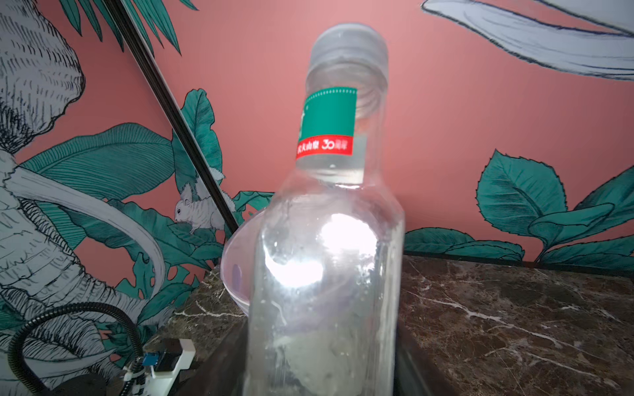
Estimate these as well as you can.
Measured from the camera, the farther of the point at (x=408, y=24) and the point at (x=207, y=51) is the point at (x=207, y=51).
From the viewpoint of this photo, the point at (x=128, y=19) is 66.0 centimetres away.
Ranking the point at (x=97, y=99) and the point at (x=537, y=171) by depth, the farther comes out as the point at (x=97, y=99).
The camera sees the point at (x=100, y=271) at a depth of 61.2 centimetres.
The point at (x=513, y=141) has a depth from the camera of 45.2 centimetres.
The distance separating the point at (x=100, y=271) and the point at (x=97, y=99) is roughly 44.1 centimetres.
